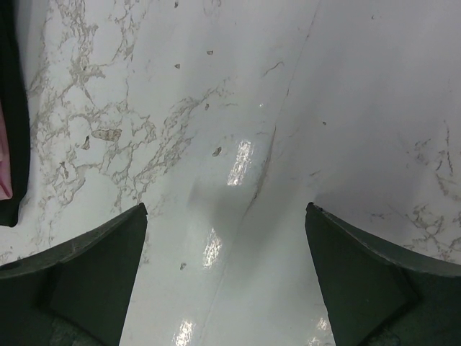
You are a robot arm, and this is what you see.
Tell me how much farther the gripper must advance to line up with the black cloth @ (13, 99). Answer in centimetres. 10.9
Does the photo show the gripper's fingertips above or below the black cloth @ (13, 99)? below
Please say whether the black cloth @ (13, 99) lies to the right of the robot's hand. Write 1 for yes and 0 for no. 0
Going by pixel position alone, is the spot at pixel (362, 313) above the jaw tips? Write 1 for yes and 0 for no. 0
